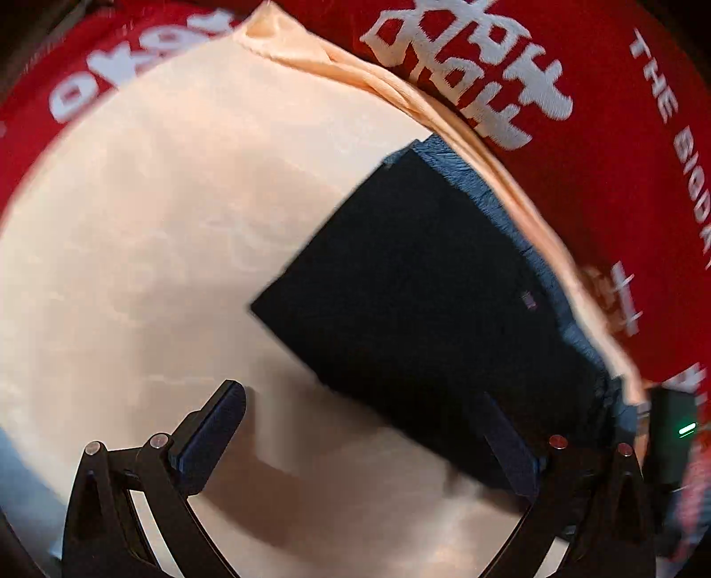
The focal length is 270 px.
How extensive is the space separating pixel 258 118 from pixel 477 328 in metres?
0.207

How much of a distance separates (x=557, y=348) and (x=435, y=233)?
16.0cm

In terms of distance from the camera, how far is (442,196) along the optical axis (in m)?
0.171

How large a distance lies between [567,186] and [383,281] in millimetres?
198

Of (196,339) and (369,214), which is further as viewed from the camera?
(369,214)

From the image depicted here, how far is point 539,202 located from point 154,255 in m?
0.306

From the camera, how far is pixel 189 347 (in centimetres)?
11.5

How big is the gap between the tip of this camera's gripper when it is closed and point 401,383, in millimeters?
35

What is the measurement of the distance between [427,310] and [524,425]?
97mm

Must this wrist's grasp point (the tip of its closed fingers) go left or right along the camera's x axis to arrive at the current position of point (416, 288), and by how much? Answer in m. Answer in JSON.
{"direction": "right", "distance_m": 0.035}

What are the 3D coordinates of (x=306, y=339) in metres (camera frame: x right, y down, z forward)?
(-0.026, 0.019, 0.138)

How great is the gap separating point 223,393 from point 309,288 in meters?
0.070

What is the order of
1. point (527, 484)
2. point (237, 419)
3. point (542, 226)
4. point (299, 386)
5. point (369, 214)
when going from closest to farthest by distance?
point (527, 484)
point (237, 419)
point (299, 386)
point (369, 214)
point (542, 226)

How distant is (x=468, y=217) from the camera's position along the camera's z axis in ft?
0.567

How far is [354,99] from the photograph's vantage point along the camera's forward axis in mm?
182

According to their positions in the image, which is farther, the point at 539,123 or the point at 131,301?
the point at 539,123

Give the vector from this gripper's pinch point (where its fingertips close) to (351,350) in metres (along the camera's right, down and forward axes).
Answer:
(-0.003, -0.009, 0.014)

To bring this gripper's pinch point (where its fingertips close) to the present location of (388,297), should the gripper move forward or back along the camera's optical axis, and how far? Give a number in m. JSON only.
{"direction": "forward", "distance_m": 0.024}

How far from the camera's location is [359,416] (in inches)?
5.58

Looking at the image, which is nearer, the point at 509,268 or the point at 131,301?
the point at 131,301

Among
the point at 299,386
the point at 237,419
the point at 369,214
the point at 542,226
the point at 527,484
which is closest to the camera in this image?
the point at 527,484

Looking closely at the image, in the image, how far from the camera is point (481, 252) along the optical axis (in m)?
0.173

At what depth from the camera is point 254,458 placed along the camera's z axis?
0.117 metres

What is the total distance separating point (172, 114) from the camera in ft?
0.412

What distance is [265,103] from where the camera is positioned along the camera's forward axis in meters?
0.154

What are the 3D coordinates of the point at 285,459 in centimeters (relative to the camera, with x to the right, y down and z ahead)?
(-3.7, 8.2, 12.3)

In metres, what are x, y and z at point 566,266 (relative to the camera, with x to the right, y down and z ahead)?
(0.232, -0.039, 0.239)
